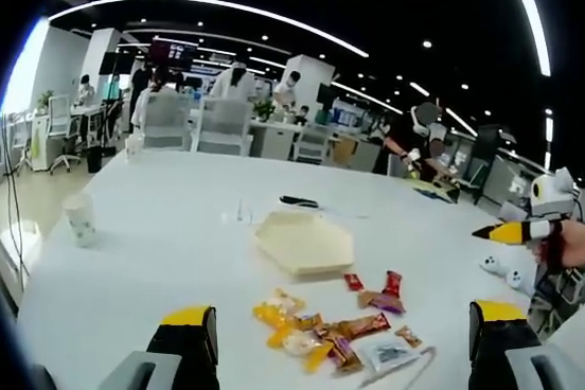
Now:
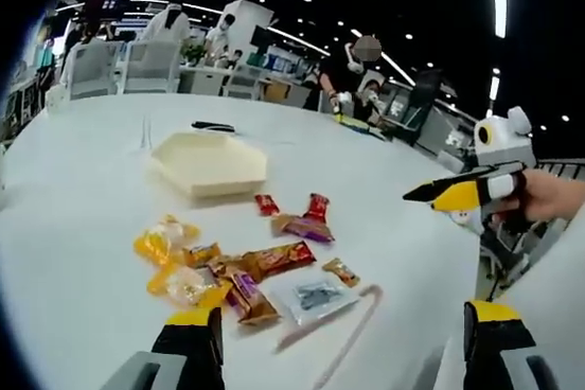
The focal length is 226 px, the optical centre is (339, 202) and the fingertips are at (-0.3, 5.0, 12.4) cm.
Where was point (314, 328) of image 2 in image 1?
[386, 374]
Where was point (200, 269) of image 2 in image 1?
[307, 331]
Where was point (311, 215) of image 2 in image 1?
[388, 291]
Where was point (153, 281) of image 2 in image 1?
[271, 338]
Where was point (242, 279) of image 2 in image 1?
[340, 340]
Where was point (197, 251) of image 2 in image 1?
[305, 319]
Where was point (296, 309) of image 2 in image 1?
[375, 362]
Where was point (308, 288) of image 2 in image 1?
[384, 348]
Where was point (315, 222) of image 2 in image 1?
[391, 297]
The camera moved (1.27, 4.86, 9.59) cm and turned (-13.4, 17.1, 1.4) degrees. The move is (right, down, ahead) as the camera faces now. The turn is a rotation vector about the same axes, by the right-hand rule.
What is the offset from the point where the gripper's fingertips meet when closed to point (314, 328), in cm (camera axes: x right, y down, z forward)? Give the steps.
Same point in image 1: (386, 374)
Lens distortion: too large to triangulate
Estimated depth ≈ 18.5 cm
Right of the camera ≈ -2.3 cm
Down from the camera ≈ 11.7 cm
From the fingertips = (right, down, depth) − fingertips = (-2.3, 11.7, 18.5) − (-0.3, 5.0, 12.4) = (-2.0, 6.7, 6.1) cm
Between the fingers? no
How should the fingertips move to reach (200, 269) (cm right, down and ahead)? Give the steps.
Same point in image 1: (307, 331)
Lens distortion: too large to triangulate
Estimated depth ≈ 17.2 cm
Right of the camera ≈ -12.7 cm
Down from the camera ≈ 6.2 cm
From the fingertips = (right, down, depth) − fingertips = (-12.7, 6.2, 17.2) − (-0.3, 5.0, 12.4) = (-12.4, 1.2, 4.8) cm
Between the fingers? no
